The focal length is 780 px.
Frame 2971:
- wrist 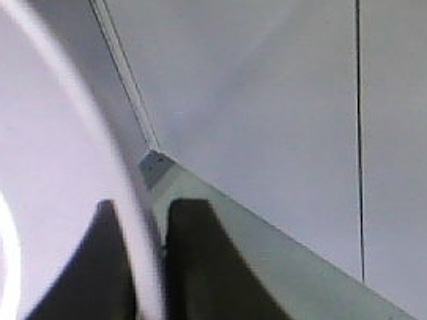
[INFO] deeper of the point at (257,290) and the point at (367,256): the point at (367,256)
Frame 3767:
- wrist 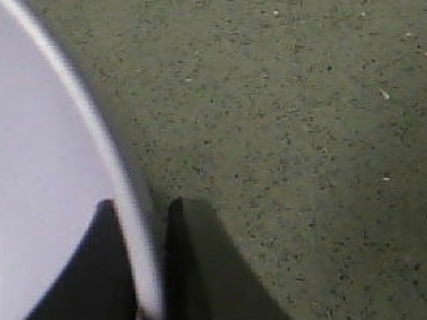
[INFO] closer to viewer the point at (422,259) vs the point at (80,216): the point at (80,216)
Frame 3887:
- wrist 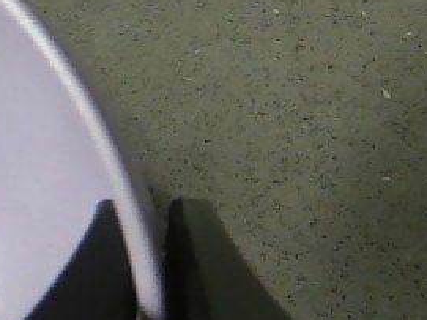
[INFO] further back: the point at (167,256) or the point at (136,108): the point at (136,108)
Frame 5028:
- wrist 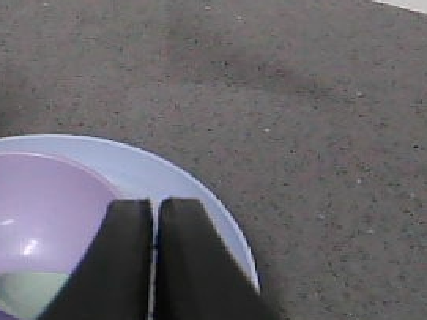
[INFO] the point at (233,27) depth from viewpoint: 63 centimeters
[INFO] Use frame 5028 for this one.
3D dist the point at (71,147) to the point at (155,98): 10 centimeters
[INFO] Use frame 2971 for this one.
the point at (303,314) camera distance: 134 centimeters
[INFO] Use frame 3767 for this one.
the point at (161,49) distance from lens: 56 centimeters
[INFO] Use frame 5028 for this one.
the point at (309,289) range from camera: 43 centimeters
